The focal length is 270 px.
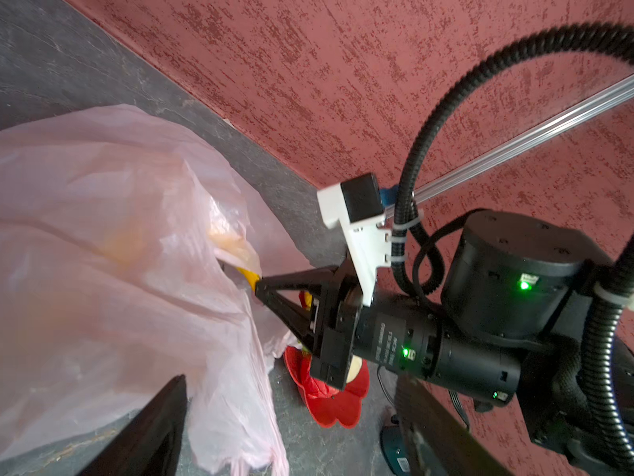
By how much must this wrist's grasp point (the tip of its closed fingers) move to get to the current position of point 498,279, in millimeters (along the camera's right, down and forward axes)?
(116, -27, 75)

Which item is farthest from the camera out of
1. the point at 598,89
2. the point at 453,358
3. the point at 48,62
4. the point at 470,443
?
the point at 598,89

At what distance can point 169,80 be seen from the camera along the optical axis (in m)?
0.477

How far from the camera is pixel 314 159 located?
0.754 m

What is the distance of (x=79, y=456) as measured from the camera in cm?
21.7

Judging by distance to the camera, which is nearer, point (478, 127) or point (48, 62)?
point (48, 62)

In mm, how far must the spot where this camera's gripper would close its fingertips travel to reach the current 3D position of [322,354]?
119

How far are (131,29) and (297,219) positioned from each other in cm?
46.2

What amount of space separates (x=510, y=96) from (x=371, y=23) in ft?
1.362

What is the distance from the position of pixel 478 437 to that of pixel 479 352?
26.92 inches

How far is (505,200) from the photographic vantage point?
32.14 inches

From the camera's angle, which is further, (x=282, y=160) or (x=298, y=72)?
(x=282, y=160)

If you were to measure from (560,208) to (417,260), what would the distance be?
29.35 inches

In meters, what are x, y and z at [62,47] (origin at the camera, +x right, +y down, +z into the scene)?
(-0.354, -0.248, 0.335)

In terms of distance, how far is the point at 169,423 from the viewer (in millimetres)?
77

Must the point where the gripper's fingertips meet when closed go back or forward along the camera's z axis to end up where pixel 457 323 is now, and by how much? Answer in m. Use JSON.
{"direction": "forward", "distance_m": 0.103}

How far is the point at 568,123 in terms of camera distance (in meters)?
0.768

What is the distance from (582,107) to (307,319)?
36.21 inches

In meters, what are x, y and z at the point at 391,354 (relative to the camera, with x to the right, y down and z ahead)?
(0.056, 0.084, 0.213)

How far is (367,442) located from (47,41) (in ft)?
2.701

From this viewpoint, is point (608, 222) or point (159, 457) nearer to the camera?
point (159, 457)

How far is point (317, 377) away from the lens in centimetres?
21.3

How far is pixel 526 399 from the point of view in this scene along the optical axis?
0.203 metres

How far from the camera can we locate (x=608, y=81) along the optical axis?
706 mm

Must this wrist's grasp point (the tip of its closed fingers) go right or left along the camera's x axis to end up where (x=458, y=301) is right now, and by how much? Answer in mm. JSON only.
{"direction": "right", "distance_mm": 105}

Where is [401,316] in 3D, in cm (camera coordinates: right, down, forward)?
(6.5, 5.8, 21.8)

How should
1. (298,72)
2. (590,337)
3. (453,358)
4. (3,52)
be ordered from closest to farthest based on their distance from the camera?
(590,337), (453,358), (3,52), (298,72)
